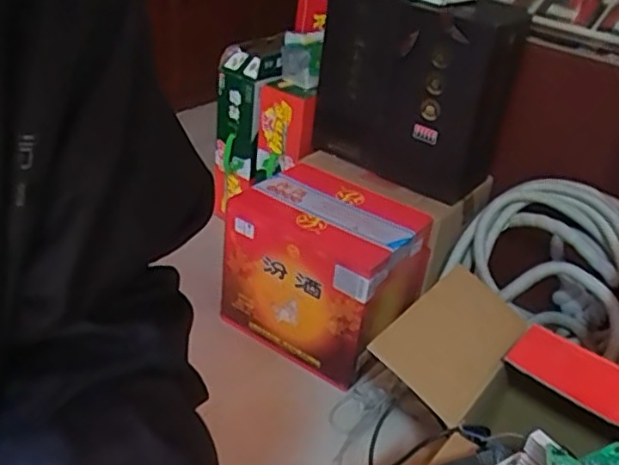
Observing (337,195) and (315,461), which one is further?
(337,195)

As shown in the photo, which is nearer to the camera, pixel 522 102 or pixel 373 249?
pixel 373 249

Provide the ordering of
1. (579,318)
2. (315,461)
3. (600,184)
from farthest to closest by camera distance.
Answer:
1. (579,318)
2. (600,184)
3. (315,461)

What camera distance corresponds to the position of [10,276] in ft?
0.907

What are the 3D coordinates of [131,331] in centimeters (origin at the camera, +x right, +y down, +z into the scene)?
(-8.9, 4.9, 31.8)

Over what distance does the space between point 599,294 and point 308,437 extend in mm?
607

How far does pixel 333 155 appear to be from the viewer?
1.369 meters

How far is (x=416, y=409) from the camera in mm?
1155

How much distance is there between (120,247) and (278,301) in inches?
35.74

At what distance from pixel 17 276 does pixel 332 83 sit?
1.078 metres

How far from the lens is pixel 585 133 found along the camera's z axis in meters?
1.159

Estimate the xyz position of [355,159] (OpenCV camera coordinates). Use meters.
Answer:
(0.096, -0.152, 1.338)

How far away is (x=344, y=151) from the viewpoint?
134.7cm

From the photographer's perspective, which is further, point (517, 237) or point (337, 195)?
point (517, 237)

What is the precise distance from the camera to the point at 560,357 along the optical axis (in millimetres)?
917

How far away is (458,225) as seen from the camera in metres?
1.289

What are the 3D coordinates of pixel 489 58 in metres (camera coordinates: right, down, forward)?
(0.311, -0.301, 1.107)

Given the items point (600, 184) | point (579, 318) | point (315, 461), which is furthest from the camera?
point (579, 318)

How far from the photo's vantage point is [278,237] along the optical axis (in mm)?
1142

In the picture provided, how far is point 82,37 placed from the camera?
0.248 m

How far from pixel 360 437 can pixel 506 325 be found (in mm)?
333

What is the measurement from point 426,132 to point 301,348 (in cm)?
47.4

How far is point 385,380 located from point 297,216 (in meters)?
0.338
